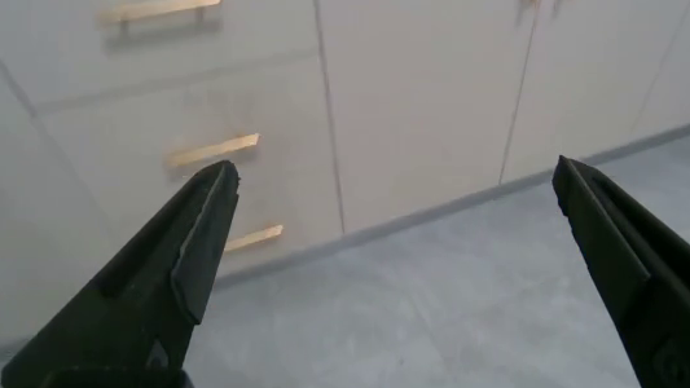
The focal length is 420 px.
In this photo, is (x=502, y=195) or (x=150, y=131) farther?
(x=502, y=195)

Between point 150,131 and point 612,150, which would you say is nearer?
point 150,131

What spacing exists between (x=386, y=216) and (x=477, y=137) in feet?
0.95

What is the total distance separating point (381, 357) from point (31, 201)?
0.68 m

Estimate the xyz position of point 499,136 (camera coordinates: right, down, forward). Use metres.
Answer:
(0.365, -0.137, 0.983)

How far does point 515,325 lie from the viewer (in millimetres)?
896

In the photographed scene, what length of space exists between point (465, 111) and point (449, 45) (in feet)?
0.57

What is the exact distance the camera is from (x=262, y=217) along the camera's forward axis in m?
0.91

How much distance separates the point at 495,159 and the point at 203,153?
68.7cm

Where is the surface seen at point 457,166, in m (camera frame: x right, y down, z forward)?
(0.272, -0.068, 1.012)

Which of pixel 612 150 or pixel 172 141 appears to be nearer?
pixel 172 141

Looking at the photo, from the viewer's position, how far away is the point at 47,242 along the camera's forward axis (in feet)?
2.49

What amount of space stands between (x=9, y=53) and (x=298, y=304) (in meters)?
0.67

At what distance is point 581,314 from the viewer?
2.942 ft

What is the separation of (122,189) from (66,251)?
171mm

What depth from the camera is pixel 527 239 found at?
1.03 meters

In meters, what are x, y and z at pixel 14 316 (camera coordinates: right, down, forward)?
(-0.635, 0.235, 0.857)

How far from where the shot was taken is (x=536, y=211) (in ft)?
3.55

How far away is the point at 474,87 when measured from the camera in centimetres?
84.6

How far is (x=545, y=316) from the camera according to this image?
903 mm

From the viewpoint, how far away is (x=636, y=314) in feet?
0.28
